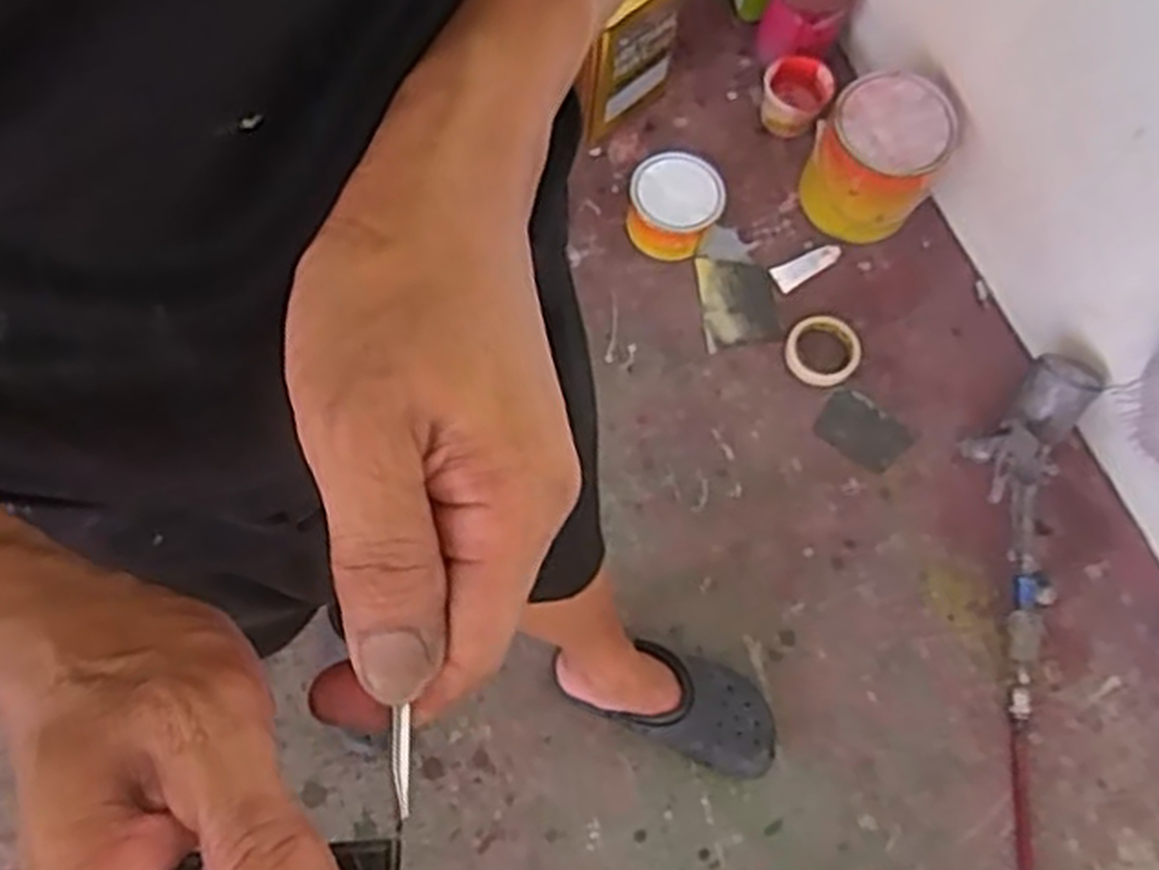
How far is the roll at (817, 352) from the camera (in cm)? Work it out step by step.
Endpoints: (782, 352), (862, 352)
Physical size ≈ 10.8 cm
Size in pixels = 862 − 782 = 80 px
Focal length ≈ 1050 px
Distance from the camera = focal length × physical size ÷ size in pixels = 1050 × 10.8 ÷ 80 = 141.8 cm
